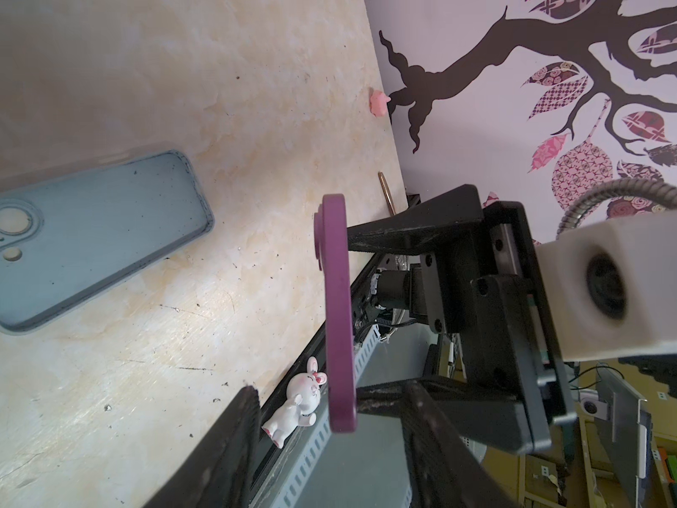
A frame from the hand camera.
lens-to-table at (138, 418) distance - 0.22m
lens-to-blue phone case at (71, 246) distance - 0.18m
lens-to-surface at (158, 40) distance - 0.23m
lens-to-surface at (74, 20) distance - 0.18m
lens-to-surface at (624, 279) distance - 0.08m
